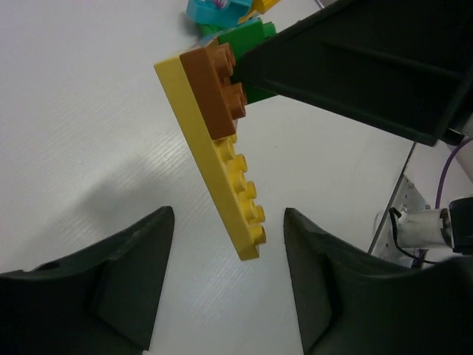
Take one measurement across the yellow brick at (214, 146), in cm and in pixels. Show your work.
Real size ≈ 8.7 cm
Edge pixels: (175, 58), (258, 244)
Size in the image = √((258 − 175)² + (244 − 58)²) = 204 px
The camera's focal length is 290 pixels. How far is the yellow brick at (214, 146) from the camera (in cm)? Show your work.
Distance from the camera = focal length × real size / size in the image = 290 × 8.7 / 204 = 12.4 cm
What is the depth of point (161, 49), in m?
0.360
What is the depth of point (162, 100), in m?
0.346
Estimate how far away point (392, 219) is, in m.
0.495
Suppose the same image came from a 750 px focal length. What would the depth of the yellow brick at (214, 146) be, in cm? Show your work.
Distance from the camera = focal length × real size / size in the image = 750 × 8.7 / 204 = 32.0 cm
